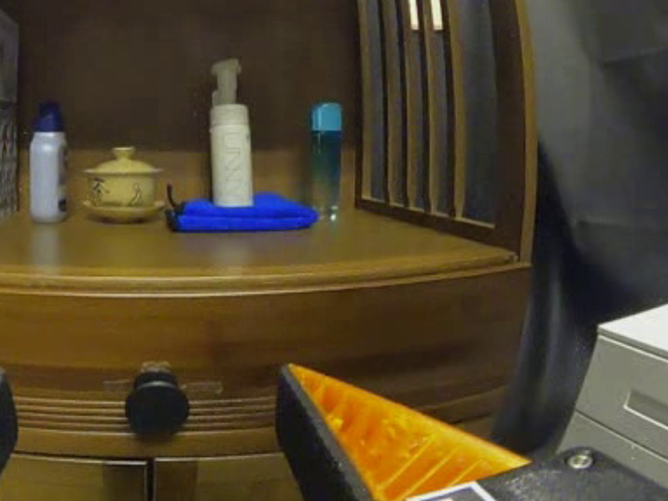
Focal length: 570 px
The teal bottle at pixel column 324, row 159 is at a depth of 24.9 inches.
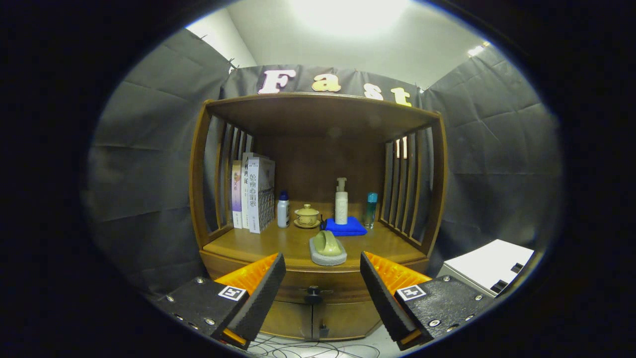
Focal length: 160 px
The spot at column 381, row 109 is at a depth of 11.8 inches.
